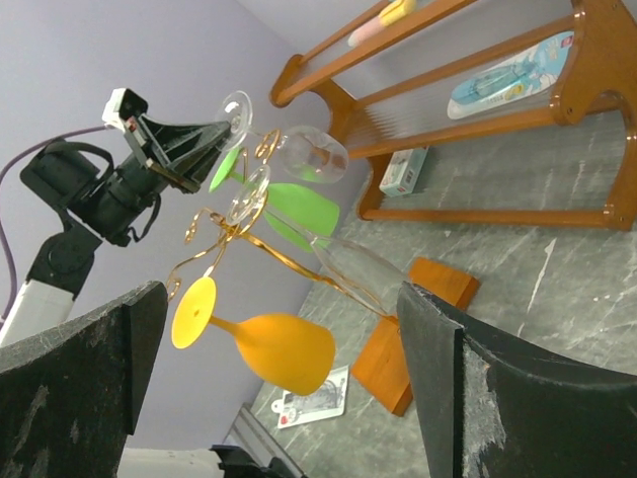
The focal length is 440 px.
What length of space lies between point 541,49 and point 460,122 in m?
0.11

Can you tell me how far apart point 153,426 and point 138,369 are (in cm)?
83.3

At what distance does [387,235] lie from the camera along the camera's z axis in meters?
0.83

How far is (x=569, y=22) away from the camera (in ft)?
1.57

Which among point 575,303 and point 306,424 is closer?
point 575,303

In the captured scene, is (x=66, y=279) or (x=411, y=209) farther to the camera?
(x=411, y=209)

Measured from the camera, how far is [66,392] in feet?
0.27

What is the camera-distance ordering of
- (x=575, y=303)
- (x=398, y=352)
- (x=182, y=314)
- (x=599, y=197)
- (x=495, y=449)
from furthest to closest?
(x=398, y=352) > (x=599, y=197) > (x=575, y=303) > (x=182, y=314) > (x=495, y=449)

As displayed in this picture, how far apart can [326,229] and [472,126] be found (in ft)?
0.73

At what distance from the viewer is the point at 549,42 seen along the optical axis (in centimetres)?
48.9

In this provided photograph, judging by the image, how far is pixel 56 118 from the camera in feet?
2.46

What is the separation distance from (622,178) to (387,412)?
405 mm

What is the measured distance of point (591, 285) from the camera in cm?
48.5

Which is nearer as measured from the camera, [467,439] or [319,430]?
[467,439]

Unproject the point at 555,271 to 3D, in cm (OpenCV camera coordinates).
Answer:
(27.7, 3.8, 52.5)

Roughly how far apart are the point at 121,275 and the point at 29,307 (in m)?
0.34

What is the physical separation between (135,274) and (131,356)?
29.59 inches

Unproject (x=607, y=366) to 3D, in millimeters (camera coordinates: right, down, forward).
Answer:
(278, 123, 433)

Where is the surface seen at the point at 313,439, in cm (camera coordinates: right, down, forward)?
(-0.9, 32.1, 70.4)

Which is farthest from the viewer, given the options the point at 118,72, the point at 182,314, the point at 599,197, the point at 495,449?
the point at 118,72

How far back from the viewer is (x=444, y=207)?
74.1 centimetres

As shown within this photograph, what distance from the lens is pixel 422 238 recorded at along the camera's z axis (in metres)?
0.75

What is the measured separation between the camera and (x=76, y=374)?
0.09m
